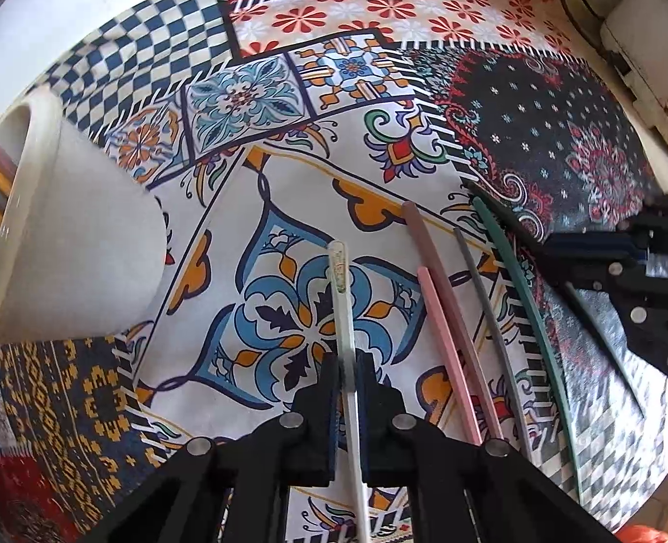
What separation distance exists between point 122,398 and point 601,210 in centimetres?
28.9

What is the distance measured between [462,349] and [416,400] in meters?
0.03

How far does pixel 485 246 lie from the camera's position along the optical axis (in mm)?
124

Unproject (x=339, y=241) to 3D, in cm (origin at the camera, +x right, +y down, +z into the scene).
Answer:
(0.2, -1.2, 12.2)

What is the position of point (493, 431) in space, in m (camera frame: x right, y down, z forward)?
(0.071, 0.071, 0.106)

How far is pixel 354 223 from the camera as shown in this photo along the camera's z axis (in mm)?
124

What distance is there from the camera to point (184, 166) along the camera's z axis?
0.418ft

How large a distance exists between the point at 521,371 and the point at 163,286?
0.548 ft

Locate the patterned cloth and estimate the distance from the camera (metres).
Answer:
[105,412], 0.106 metres

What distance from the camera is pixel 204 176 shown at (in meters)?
0.13

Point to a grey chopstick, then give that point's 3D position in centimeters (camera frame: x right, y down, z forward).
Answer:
[486, 305], at (6.6, 1.4, 11.8)

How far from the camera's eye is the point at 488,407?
0.11m

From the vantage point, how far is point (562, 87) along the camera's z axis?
14.8cm

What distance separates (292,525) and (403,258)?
0.438ft

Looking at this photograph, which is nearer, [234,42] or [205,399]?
[205,399]

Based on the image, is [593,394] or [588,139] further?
[588,139]

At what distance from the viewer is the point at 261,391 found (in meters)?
0.11

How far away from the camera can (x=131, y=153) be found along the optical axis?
0.423 ft

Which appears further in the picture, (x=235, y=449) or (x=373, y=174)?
(x=373, y=174)
